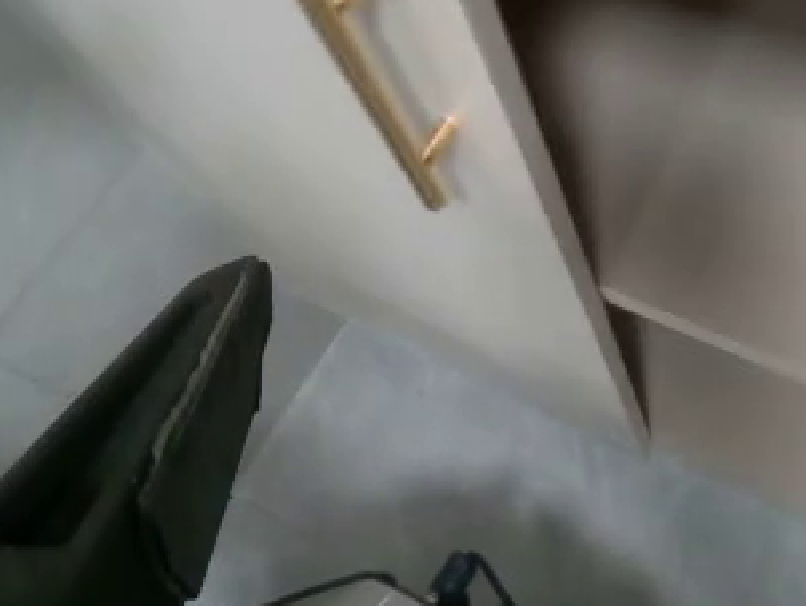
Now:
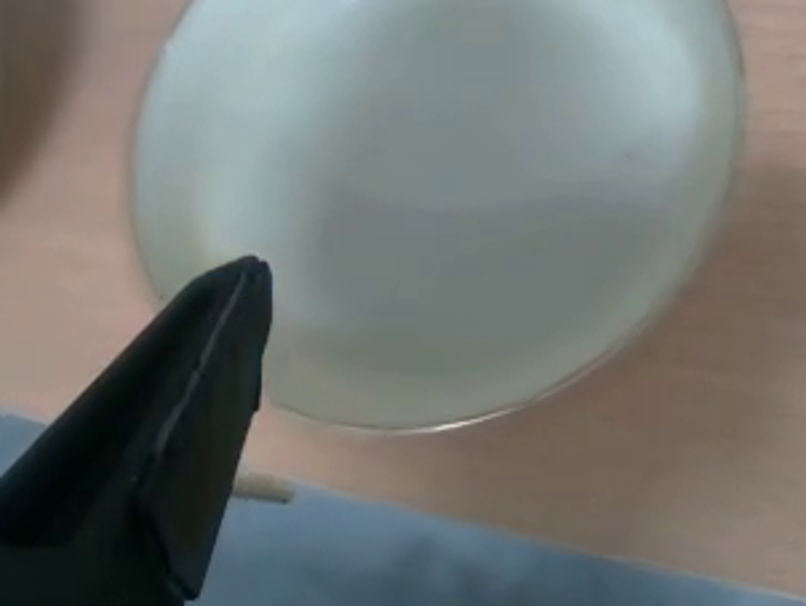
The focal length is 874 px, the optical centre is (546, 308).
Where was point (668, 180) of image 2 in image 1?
out of view
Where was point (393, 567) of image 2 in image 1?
[483, 474]
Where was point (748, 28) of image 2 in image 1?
out of view
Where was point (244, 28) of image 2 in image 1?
out of view
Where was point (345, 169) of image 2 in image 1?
out of view
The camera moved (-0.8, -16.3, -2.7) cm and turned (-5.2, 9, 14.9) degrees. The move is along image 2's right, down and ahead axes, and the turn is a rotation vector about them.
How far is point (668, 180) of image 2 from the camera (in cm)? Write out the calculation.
Same point in image 1: out of view, so can't triangulate
Depth by eye ≈ 20.2 cm
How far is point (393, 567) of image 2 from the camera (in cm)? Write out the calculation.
Same point in image 1: (483, 474)
Lens distortion: small
With the camera's turn undone = (483, 474) rotated by (5.2, -9, -14.9) degrees = (381, 425)
Disparity in y = 425 − 567 = -142 px
Pixels from centre = 425 − 308 = 117 px
Depth = (focal length × move down − pixels from centre × move ahead) / disparity = (874 × (-16.3) − 117 × (-2.7)) / (-142) = (-14246.2 − (-315.9)) / (-142) = -13930.3 / (-142) = 98.1 cm
